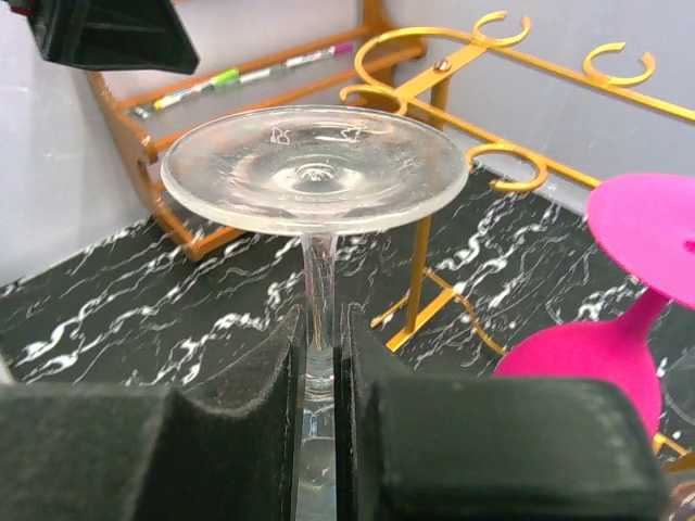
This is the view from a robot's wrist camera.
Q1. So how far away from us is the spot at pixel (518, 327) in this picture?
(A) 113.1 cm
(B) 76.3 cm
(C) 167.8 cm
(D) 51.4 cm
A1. (D) 51.4 cm

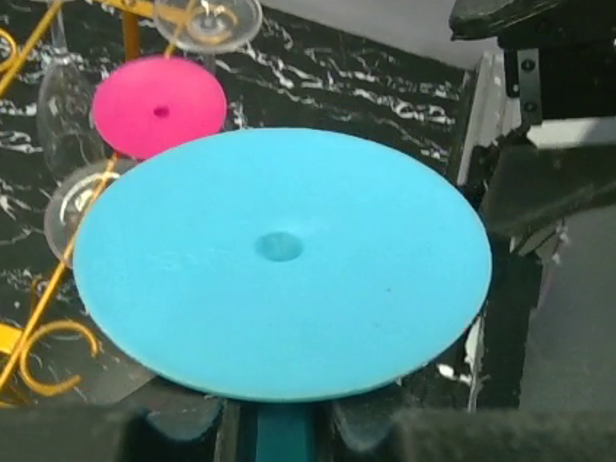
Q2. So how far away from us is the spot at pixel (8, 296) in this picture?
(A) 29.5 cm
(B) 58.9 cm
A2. (B) 58.9 cm

